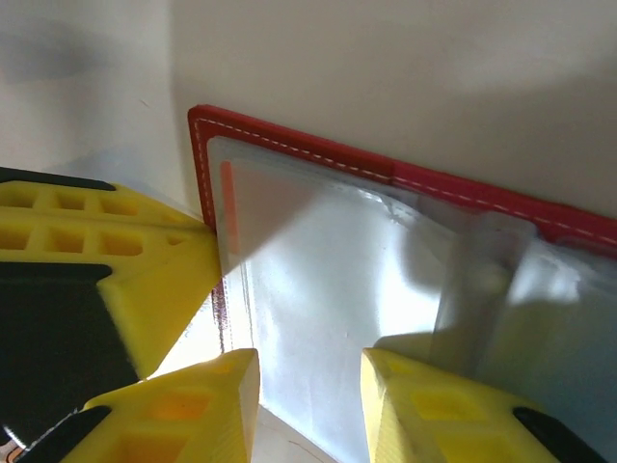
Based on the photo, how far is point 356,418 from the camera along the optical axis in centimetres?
11.4

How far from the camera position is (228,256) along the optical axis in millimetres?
113

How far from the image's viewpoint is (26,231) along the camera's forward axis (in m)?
0.088

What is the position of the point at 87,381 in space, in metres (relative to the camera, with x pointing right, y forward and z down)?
(-0.053, 0.091, 0.036)

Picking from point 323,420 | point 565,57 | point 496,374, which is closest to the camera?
point 565,57

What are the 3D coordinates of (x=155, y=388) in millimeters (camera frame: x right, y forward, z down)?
(-28, 70, 29)

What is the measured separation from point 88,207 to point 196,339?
0.080 metres

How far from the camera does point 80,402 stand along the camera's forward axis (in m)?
0.093

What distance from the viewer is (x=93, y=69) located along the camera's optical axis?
0.121 m

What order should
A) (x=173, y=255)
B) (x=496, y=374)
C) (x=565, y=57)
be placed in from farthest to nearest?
(x=173, y=255), (x=496, y=374), (x=565, y=57)

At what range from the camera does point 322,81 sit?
0.073 m

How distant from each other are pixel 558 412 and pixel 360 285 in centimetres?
4.4

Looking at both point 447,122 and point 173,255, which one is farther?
point 173,255

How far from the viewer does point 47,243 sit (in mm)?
88

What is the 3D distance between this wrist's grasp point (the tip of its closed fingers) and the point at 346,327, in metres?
0.013

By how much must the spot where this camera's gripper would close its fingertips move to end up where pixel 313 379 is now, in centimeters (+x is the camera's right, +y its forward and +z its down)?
(0.1, 2.2, 1.2)

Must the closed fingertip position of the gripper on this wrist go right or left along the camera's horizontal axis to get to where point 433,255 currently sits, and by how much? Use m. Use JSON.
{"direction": "right", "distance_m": 0.022}

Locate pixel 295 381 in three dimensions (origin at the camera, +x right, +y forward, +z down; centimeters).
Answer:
(-0.4, 12.4, 4.9)

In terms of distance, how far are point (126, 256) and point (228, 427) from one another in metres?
0.050

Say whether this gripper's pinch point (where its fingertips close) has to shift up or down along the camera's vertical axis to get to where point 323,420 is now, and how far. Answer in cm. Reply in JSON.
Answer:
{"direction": "down", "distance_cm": 2.9}

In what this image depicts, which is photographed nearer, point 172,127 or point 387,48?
point 387,48

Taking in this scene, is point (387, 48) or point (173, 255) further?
point (173, 255)

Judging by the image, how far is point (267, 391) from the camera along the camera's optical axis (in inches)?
5.52

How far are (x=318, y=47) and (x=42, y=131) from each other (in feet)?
0.511

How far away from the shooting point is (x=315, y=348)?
0.107 m

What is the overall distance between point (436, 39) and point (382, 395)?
63 mm

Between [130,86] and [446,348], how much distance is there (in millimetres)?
112
